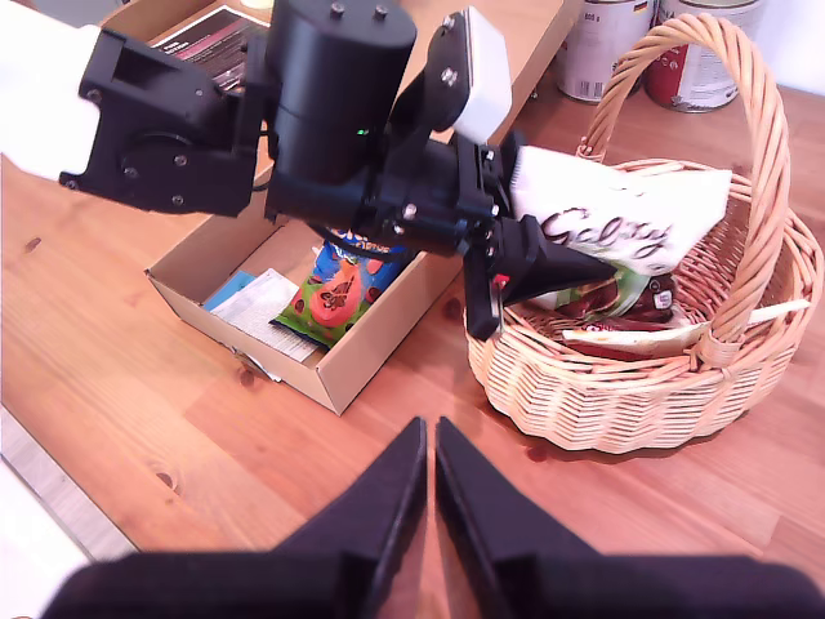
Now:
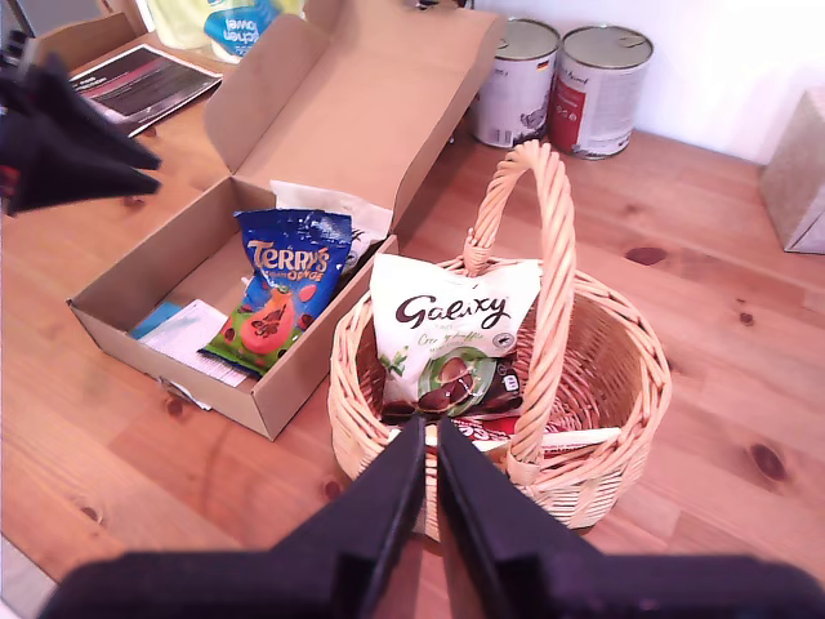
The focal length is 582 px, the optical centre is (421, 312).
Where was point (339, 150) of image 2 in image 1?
hidden
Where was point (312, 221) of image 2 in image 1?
hidden
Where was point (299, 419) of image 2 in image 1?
[367, 395]
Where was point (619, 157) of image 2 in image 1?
[726, 110]
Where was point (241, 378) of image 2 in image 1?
[309, 351]
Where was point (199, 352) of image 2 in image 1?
[270, 323]
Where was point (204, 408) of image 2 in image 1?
[274, 379]
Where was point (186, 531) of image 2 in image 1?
[254, 502]
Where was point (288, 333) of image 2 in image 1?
[355, 306]
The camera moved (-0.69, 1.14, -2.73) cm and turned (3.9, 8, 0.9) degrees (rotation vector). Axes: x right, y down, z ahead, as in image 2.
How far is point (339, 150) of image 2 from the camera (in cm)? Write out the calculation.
Match in image 1: hidden, so can't triangulate
Depth by eye ~ 58.2 cm
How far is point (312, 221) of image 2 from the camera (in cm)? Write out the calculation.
Match in image 1: hidden, so can't triangulate
Depth by eye ~ 51.1 cm
